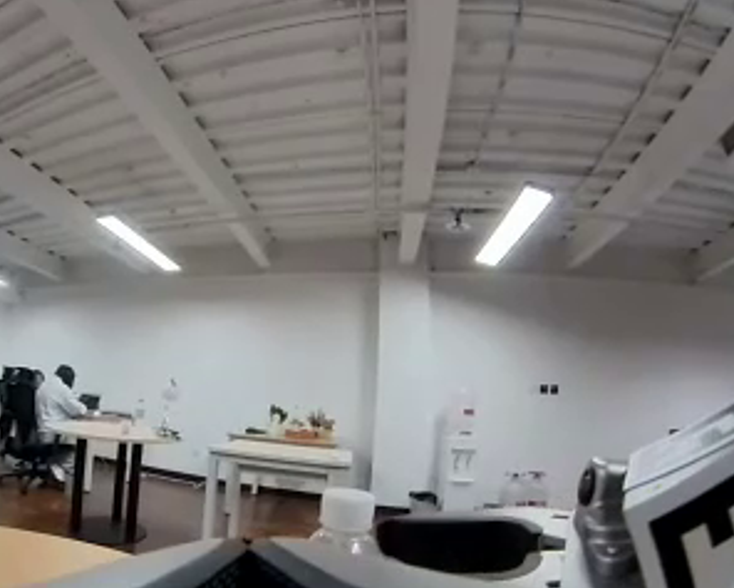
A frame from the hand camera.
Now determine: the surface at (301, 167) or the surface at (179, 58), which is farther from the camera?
surface at (301, 167)
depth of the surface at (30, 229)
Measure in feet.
10.0
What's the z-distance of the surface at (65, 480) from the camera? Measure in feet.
6.9
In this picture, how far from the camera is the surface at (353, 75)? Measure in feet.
7.1
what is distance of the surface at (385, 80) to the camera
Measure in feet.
7.4
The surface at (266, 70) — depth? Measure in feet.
6.7
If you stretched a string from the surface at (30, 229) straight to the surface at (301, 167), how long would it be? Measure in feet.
10.2
